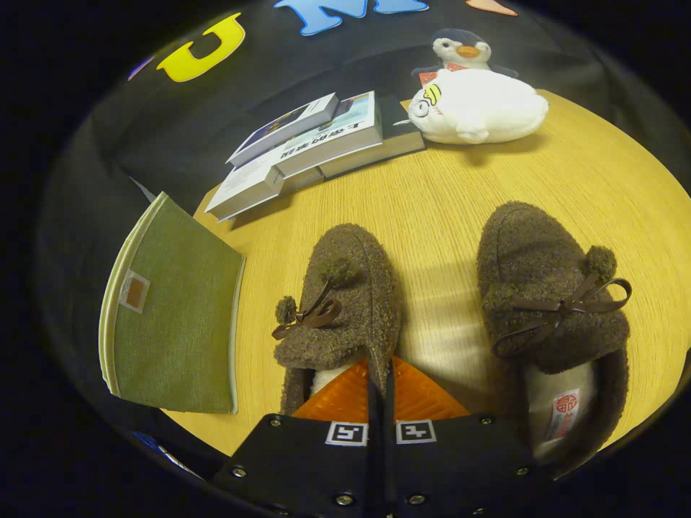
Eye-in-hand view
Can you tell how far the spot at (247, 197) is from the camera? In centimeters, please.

Approx. 34 centimeters.

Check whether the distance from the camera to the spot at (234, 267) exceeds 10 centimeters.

Yes.

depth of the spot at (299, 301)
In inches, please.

Approx. 10 inches.

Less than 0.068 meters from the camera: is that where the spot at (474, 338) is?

No.

